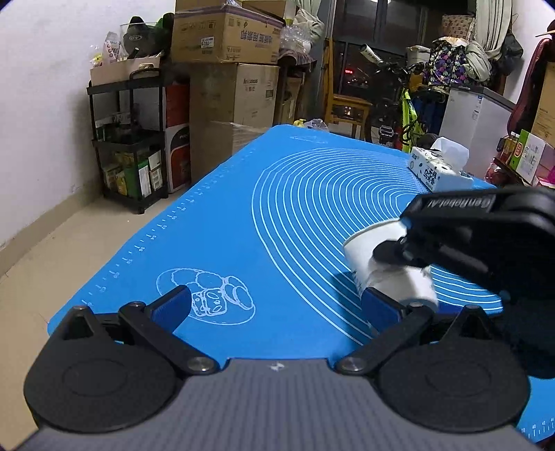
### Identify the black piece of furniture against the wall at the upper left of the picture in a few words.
A black shelf rack

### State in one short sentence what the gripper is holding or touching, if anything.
The gripper seems to be holding a white, rounded object.

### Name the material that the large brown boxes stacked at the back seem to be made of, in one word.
Cardboard

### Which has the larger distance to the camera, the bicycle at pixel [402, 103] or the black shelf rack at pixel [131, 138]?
bicycle

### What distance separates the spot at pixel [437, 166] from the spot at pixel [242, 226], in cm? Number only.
36.4

